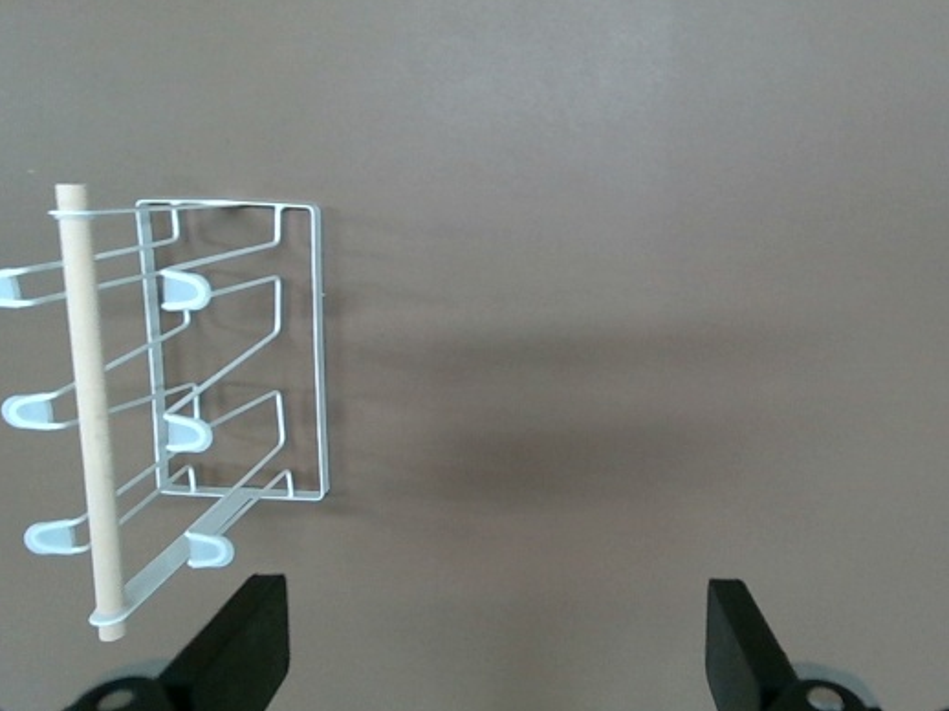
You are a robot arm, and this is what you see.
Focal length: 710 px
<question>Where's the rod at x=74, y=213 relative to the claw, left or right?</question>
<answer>Left, no doubt.</answer>
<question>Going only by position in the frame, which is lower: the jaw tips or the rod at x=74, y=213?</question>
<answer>The jaw tips are lower in the frame.</answer>
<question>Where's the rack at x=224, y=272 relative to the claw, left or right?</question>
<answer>Left, no doubt.</answer>
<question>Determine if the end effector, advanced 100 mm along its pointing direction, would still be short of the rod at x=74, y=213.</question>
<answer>yes</answer>
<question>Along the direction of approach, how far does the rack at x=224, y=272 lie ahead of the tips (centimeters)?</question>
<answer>Something like 36.6 cm.</answer>
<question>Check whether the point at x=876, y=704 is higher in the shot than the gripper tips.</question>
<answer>No.</answer>
